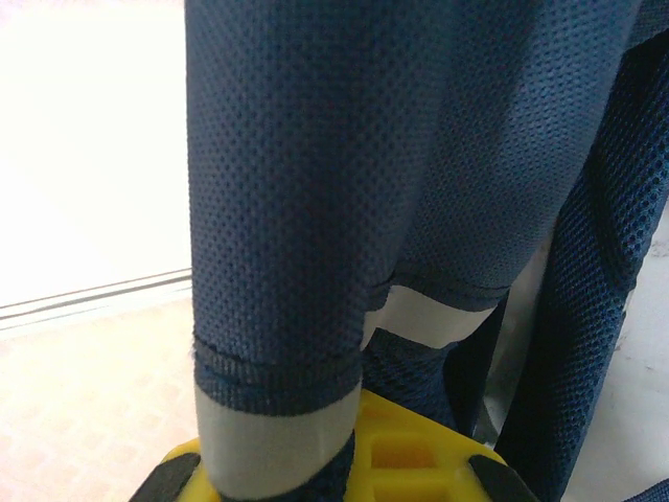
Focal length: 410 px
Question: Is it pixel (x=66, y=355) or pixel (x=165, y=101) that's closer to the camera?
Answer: pixel (x=165, y=101)

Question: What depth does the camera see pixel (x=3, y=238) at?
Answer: 0.487 m

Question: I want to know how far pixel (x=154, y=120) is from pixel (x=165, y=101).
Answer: 0.027 m

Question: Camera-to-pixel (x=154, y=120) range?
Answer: 0.416 m

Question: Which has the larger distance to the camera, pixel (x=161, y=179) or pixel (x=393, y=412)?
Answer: pixel (x=161, y=179)

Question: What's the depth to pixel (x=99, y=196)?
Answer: 0.482 m

